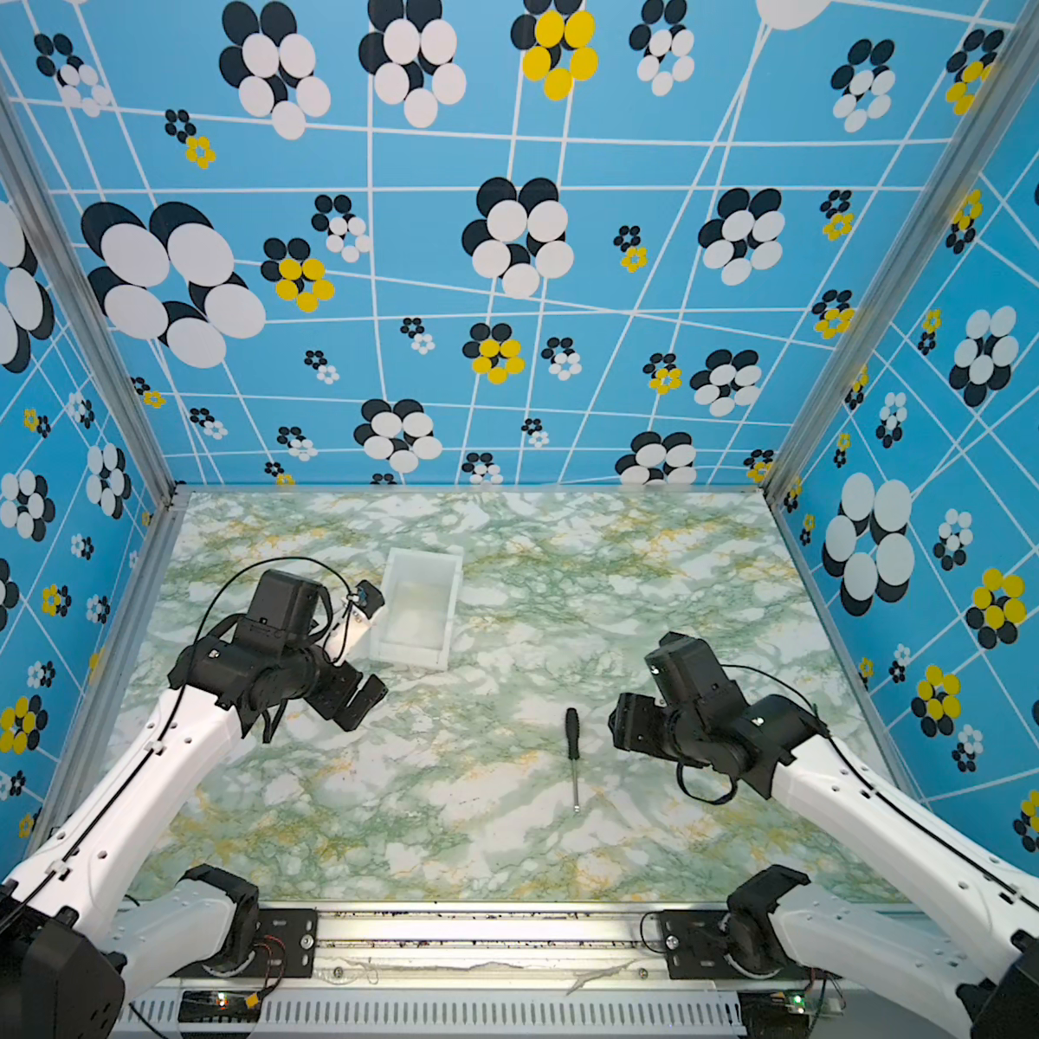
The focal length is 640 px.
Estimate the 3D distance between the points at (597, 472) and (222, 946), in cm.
97.9
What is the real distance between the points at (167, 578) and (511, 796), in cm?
67.2
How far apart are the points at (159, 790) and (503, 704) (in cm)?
57.7
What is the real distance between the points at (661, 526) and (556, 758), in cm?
49.3
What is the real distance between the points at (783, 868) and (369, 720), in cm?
53.7
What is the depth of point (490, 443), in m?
1.20
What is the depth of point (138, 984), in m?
0.51
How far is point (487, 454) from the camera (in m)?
1.21
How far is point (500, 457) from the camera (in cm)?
122.2
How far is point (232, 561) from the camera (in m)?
1.12
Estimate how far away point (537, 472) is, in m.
1.24
